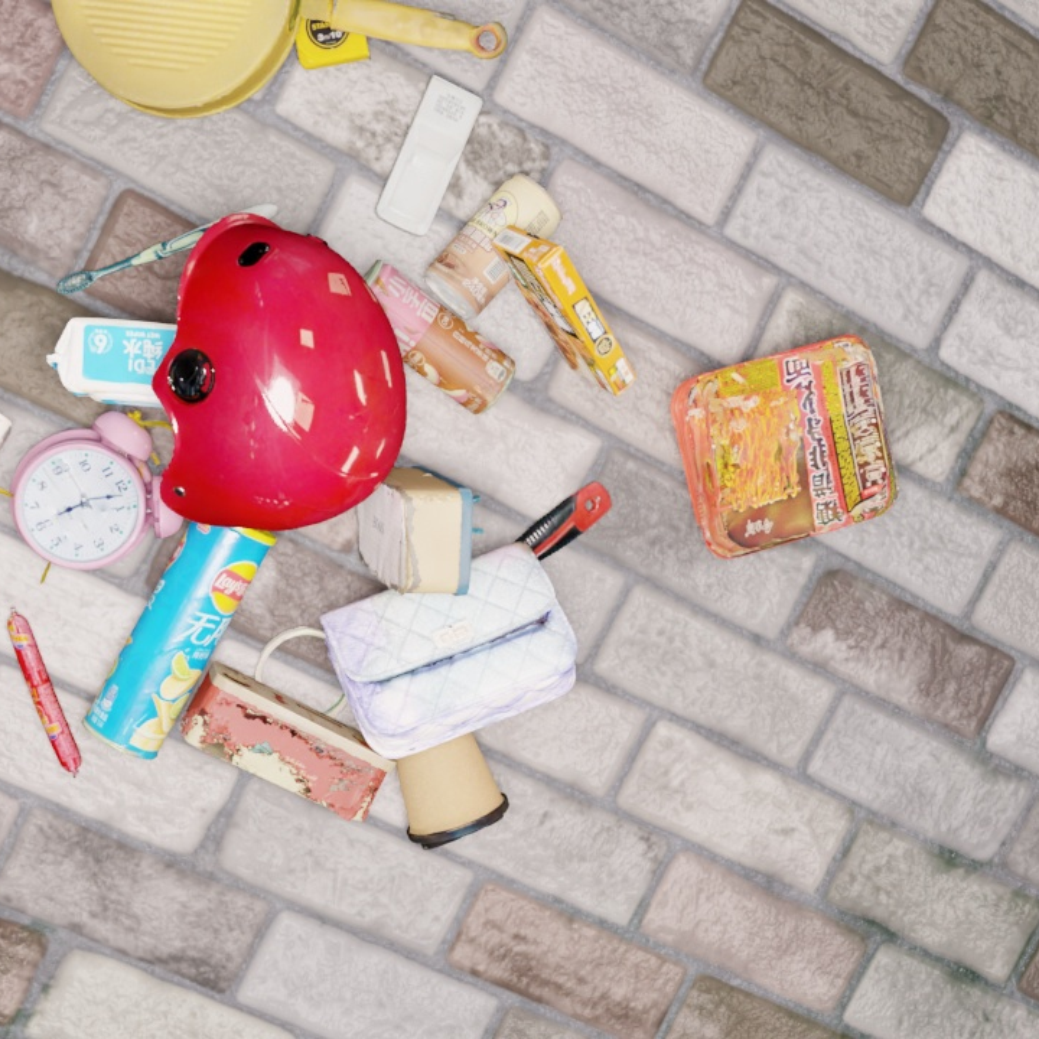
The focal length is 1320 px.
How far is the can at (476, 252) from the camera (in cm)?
110.2
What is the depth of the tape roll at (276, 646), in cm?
114.5
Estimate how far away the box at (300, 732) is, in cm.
109.4
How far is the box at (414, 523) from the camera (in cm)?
105.8
